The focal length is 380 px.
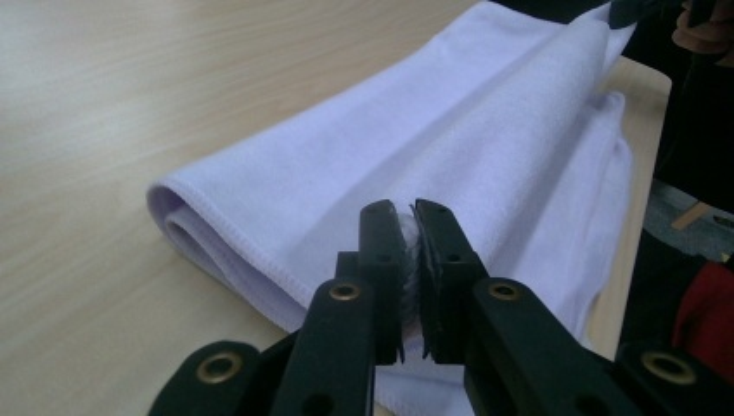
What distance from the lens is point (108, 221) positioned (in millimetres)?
188

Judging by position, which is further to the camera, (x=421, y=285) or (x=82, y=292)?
(x=82, y=292)

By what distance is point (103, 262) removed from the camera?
0.173 m

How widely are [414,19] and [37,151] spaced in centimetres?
40.0

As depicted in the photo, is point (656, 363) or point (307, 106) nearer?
point (656, 363)

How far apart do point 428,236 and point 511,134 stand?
132 millimetres

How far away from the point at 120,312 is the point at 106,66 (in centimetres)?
20.4

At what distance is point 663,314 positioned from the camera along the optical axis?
0.936 ft

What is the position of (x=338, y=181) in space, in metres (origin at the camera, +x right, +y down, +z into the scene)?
(-0.016, -0.015, 0.203)

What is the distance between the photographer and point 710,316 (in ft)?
0.866

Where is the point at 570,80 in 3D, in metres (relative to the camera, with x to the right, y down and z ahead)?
(0.131, -0.082, 0.240)

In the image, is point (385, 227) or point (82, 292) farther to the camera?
point (82, 292)

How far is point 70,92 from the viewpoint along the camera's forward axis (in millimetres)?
246

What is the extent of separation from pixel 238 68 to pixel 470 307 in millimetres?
297

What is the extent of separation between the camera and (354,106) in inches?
10.14

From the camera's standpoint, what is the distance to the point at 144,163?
21.8 centimetres

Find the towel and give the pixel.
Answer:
(416, 148)

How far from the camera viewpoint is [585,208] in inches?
9.78
